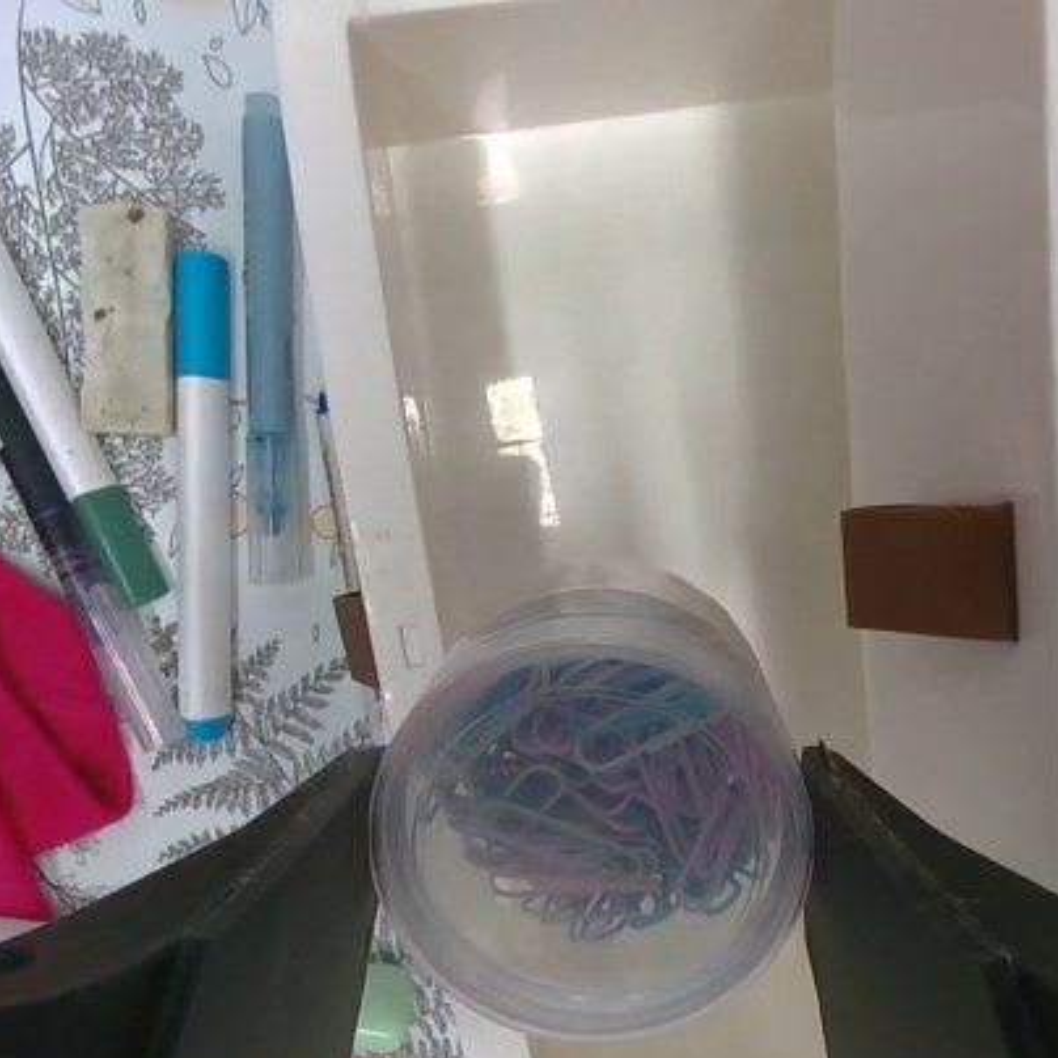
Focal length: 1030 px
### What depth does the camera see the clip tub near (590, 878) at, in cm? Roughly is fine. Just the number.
14

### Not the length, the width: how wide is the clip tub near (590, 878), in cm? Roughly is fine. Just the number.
6

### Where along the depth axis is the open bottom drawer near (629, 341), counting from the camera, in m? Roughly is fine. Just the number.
0.27

